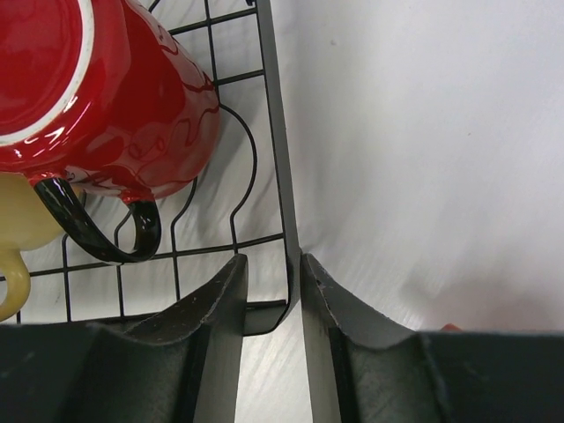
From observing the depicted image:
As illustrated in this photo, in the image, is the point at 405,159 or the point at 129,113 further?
the point at 405,159

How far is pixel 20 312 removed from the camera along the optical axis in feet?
0.772

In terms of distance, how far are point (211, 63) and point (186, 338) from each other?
7.62 inches

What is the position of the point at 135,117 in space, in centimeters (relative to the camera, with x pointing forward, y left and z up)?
(11.8, 5.1, 3.3)

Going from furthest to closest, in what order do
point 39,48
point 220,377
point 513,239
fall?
point 513,239 > point 39,48 > point 220,377

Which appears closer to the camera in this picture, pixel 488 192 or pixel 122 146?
pixel 122 146

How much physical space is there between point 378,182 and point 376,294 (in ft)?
0.204

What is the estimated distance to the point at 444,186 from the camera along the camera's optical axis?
0.186 meters

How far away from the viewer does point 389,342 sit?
6.3cm

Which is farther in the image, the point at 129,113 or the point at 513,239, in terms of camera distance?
the point at 513,239

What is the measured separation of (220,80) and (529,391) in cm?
21.4

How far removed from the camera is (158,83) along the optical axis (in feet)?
0.403

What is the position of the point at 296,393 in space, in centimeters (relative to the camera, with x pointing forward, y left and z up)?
(19.7, -0.8, -10.3)

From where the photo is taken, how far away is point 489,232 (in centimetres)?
18.1

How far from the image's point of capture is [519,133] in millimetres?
180

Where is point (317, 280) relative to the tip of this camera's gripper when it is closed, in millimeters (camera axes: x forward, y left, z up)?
(-39, -15, -1)

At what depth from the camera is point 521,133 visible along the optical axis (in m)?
0.180

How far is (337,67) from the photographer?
200 millimetres

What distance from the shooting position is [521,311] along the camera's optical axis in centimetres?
17.7

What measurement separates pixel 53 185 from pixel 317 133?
0.135 metres

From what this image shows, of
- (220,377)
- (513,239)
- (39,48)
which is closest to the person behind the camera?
(220,377)

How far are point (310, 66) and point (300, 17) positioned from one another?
32 mm

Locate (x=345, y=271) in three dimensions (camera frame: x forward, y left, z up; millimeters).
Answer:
(195, -36, -32)

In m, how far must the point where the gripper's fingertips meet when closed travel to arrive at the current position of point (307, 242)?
0.054

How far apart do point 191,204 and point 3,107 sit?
115mm

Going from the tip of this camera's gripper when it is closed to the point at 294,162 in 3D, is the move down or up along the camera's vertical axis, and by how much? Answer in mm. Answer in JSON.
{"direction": "up", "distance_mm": 50}

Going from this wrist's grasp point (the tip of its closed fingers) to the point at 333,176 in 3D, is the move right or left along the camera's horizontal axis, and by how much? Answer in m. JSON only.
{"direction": "right", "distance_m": 0.033}
